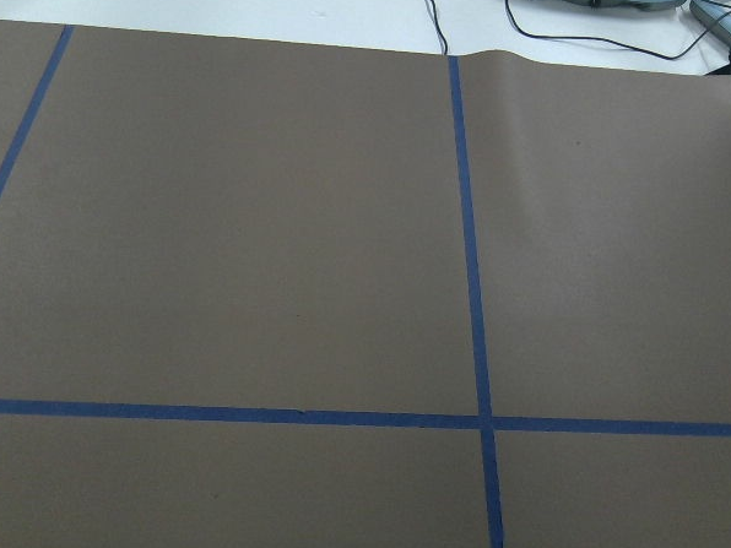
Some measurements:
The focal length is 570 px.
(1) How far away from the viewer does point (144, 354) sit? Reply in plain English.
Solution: The scene depth at point (144, 354) is 16.5 inches.
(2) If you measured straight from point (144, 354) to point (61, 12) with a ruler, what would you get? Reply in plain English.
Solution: distance from point (144, 354) to point (61, 12) is roughly 22.6 inches
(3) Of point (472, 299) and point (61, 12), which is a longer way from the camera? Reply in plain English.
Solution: Of point (472, 299) and point (61, 12), the one farther from the camera is point (61, 12).
